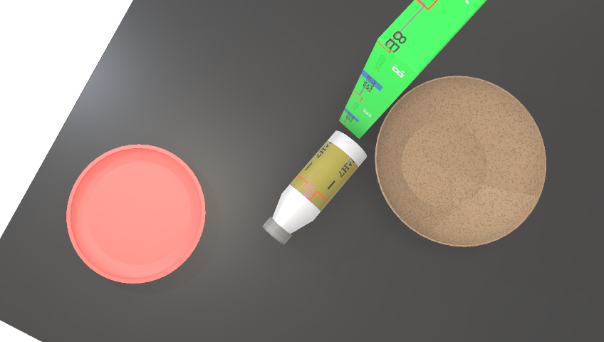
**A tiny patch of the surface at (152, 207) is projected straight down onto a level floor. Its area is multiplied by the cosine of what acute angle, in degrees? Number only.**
0

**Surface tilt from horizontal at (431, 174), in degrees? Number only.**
0

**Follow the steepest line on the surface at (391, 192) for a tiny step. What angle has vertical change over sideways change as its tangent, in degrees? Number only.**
48

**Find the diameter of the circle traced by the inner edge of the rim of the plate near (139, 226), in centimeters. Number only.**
14.1

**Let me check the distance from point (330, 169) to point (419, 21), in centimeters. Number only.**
19.2

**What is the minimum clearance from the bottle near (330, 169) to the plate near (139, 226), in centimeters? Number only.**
6.4

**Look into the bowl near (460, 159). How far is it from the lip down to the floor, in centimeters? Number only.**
4.4

